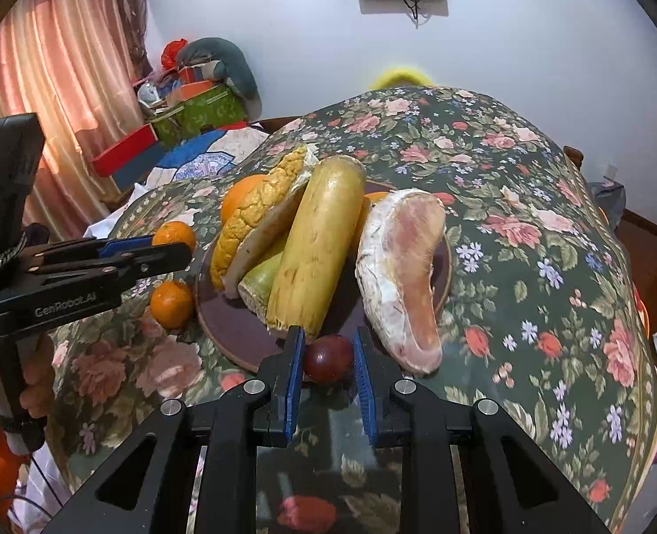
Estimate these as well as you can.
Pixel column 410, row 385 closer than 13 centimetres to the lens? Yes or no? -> yes
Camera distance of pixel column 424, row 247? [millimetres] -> Depth: 142 millimetres.
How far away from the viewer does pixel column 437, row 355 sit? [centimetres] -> 12.8 centimetres, roughly.
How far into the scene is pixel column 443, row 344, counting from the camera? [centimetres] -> Close to 14.6 centimetres.
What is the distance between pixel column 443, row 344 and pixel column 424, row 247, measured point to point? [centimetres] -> ~5.8 centimetres
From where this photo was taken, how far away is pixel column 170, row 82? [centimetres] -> I'd say 121.0 centimetres.
